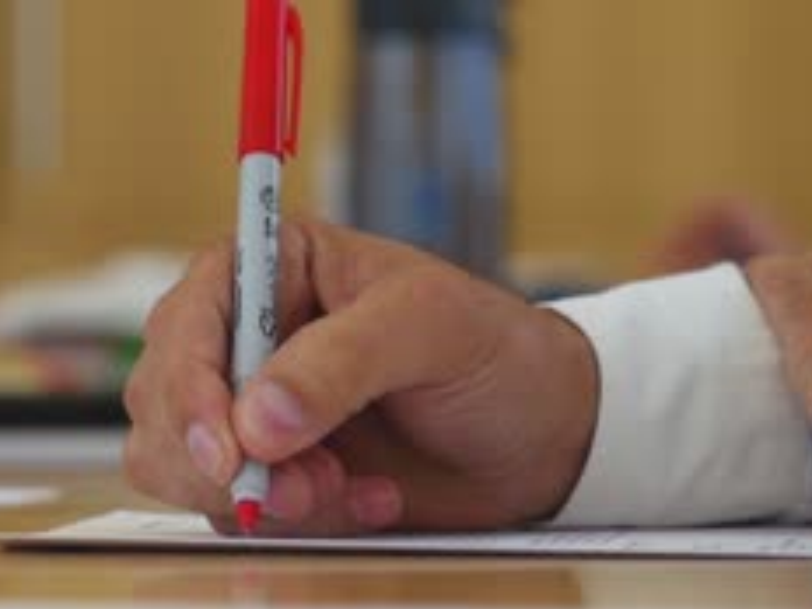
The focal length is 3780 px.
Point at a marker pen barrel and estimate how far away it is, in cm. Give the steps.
Position in the image: (257, 309)
Edges: (246, 530), (260, 155)
Apparent span = √((260 − 246)² + (530 − 155)²) = 375 px
Real span ≈ 9.6 cm
Distance = focal length × real span / apparent span = 3780 × 9.6 / 375 = 96.8 cm
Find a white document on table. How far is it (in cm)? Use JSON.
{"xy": [449, 540], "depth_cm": 100.3}
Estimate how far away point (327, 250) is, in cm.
100.8
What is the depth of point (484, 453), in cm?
102.6
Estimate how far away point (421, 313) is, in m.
0.971
